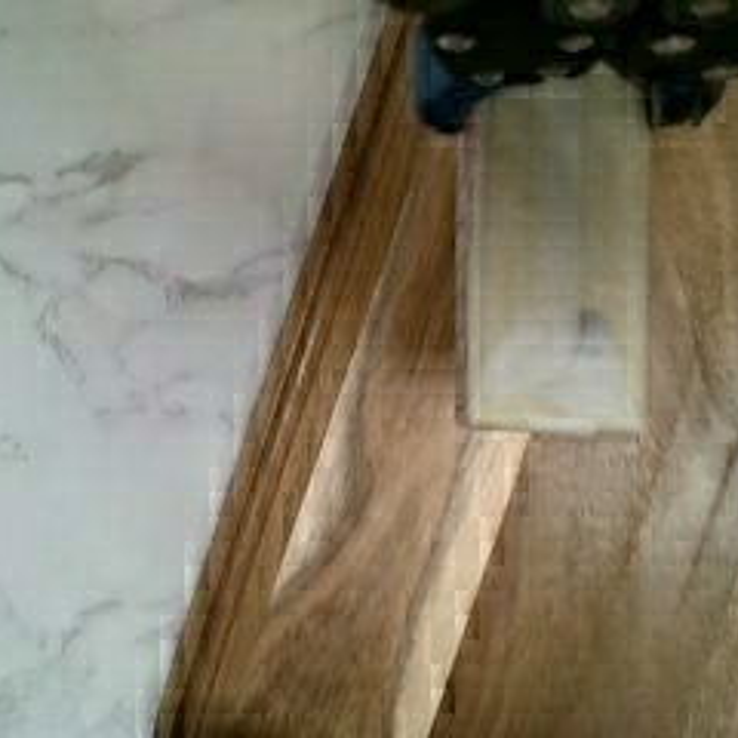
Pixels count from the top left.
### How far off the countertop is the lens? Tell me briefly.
The camera is 328 millimeters above the countertop.

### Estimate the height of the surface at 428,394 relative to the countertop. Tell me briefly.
The surface at 428,394 is 15 millimeters above the countertop.

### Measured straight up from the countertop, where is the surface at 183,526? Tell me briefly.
Relative to the countertop, the height of the surface at 183,526 is 0 millimeters.

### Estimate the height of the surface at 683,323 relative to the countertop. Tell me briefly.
Relative to the countertop, the height of the surface at 683,323 is 16 millimeters.

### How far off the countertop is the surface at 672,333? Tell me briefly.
Measured up from the countertop, the surface at 672,333 is at 16 millimeters.

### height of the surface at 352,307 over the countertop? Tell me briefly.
The surface at 352,307 is 15 millimeters above the countertop.

